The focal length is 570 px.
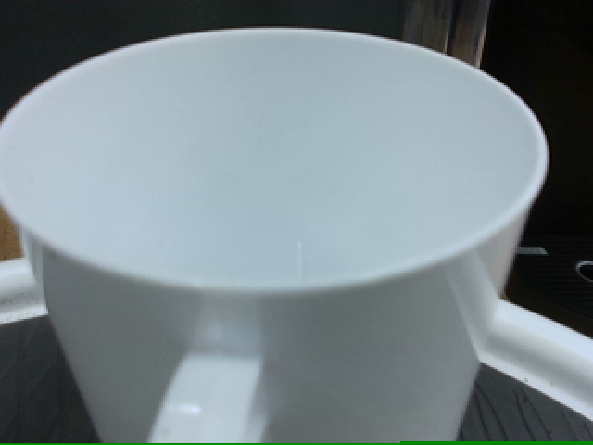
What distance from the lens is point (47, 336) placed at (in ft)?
0.505

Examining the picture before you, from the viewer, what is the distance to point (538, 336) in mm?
133

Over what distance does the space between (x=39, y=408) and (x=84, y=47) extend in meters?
0.608

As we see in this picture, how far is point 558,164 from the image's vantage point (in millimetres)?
437

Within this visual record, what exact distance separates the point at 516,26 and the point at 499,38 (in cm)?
2.7

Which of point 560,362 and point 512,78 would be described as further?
point 512,78

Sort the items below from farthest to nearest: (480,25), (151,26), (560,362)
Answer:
(151,26) > (480,25) > (560,362)

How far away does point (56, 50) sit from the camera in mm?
659

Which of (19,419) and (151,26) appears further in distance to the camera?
(151,26)

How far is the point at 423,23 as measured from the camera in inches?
17.04

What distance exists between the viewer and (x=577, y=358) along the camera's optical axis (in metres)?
0.128

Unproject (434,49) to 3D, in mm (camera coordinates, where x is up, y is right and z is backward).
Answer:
(132, 98, -434)

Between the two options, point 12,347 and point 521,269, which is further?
point 521,269

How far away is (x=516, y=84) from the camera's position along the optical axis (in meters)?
0.425

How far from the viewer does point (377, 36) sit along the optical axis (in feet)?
2.215

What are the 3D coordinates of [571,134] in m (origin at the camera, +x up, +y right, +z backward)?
(0.065, 0.197, -0.424)

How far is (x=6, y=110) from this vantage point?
0.692 meters

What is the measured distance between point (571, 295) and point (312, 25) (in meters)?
0.424

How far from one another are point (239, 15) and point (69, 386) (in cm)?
58.2

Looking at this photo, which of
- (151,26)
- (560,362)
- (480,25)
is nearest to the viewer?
(560,362)

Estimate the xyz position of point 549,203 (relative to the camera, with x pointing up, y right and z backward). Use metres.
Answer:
(0.015, 0.194, -0.454)

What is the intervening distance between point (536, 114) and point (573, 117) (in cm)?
2.7

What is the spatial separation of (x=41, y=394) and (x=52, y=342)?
0.054 ft
